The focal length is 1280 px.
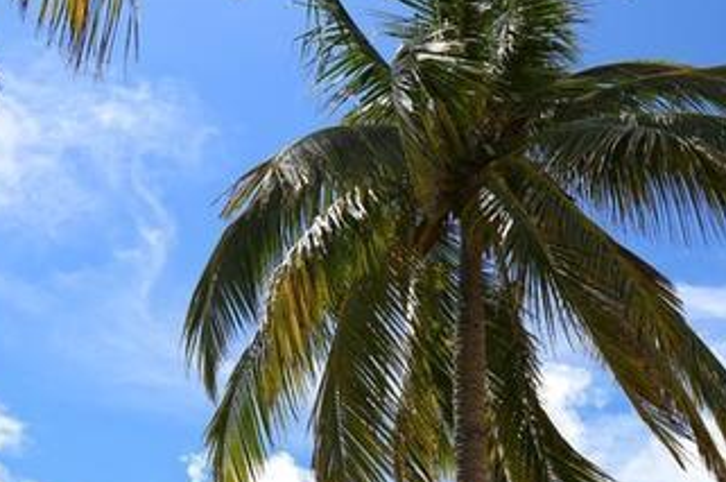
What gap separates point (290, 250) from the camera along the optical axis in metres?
11.1

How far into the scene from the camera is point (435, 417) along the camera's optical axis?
1263cm

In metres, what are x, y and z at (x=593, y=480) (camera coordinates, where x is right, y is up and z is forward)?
(2.11, -2.19, 11.67)

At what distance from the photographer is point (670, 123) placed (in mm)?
10999

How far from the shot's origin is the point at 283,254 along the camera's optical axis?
11.2m

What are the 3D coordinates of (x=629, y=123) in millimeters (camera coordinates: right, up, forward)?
(2271, 997, 10709)

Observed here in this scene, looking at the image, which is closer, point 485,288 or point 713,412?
point 713,412

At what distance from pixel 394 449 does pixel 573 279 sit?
8.23 ft

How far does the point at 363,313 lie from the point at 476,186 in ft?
5.01

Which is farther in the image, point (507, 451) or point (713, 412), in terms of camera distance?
point (507, 451)

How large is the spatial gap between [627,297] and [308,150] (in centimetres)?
289

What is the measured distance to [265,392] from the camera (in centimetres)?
1159

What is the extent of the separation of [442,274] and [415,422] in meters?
1.45

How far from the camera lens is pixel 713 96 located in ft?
38.3

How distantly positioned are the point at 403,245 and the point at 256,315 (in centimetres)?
163

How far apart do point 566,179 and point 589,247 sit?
1.48m

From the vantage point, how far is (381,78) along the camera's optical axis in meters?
12.4

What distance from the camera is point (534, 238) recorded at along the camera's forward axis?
10.6 m

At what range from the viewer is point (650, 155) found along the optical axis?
11.1 m

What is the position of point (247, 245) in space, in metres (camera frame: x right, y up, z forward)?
(-0.97, -0.03, 10.93)
